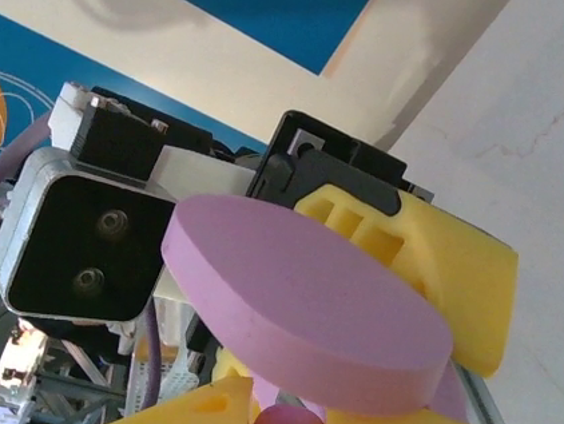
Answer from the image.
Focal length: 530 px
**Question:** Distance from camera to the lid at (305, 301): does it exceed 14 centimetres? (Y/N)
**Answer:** N

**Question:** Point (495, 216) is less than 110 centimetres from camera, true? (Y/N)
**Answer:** Y

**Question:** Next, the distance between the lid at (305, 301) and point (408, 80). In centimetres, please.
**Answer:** 70.9 centimetres

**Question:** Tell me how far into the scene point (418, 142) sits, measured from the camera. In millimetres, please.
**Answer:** 677 millimetres

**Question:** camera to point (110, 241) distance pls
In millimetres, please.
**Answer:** 145 millimetres

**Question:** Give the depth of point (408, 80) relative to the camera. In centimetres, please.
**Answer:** 73.3 centimetres

